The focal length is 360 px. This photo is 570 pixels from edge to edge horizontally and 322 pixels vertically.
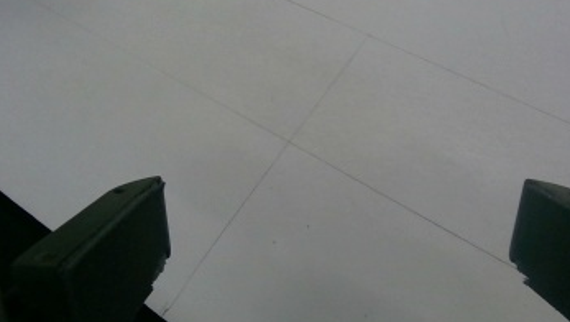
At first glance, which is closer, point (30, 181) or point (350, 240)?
point (350, 240)

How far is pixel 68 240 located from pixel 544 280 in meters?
0.103

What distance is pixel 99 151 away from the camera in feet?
0.696

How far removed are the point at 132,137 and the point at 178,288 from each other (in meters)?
0.093

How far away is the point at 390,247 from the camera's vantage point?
0.174 meters

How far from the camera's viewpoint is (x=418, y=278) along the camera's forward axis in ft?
0.547

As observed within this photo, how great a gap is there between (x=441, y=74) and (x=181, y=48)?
0.545 feet

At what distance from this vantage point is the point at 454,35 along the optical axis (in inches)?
8.87

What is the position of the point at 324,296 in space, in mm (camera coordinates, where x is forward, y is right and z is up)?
(168, 19, -65)

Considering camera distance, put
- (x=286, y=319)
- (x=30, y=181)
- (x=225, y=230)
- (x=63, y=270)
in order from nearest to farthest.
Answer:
(x=63, y=270) → (x=286, y=319) → (x=225, y=230) → (x=30, y=181)

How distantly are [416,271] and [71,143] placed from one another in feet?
0.672

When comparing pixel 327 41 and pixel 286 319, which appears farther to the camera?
pixel 327 41

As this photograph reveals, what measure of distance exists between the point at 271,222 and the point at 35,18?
22.8 cm

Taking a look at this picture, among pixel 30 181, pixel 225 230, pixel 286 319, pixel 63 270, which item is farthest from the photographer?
pixel 30 181

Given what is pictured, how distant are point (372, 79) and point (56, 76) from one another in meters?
0.201

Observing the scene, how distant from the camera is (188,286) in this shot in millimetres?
176

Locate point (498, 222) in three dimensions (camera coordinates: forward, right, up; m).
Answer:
(0.174, 0.109, -0.031)

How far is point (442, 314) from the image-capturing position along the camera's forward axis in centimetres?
15.9

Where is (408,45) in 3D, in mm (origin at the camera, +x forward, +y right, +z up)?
(225, 79, 74)

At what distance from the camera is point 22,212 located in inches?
7.95

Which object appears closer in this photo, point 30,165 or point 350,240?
point 350,240

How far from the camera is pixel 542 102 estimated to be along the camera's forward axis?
0.200m

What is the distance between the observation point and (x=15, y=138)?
0.725 feet
